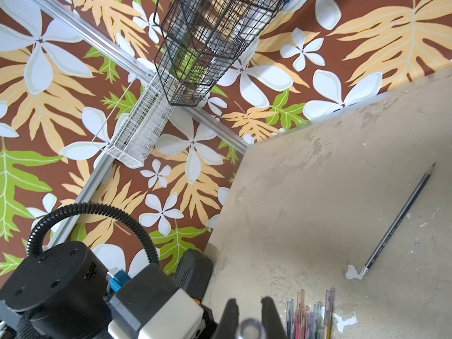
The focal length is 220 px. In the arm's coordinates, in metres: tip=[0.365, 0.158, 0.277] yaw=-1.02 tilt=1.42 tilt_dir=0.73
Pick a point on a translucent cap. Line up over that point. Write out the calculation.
Translucent cap: pixel (250, 334)
Spot straight below the gripper: below the picture
Gap right in the picture: about 0.018 m
Gap up in the picture: about -0.016 m (as if seen from straight overhead; perspective puts the point's pixel above the landing spot)
Picture right, in the arm's axes = (cos(yaw), sin(yaw)) = (cos(-1.02), sin(-1.02)) = (0.523, -0.852)
Picture up, in the arm's axes = (-sin(yaw), cos(yaw)) = (0.852, 0.523)
Move = gap right * picture right + gap up * picture up = 0.018 * (0.523, -0.852) + (-0.016) * (0.852, 0.523) = (-0.004, -0.024) m
Goal = tip + move = (0.365, 0.158) + (-0.004, -0.024) = (0.361, 0.134) m
Length of the move = sqrt((-0.004)^2 + (-0.024)^2) = 0.024 m
Already lined up (within 0.02 m)? 0.024 >= 0.02, so no
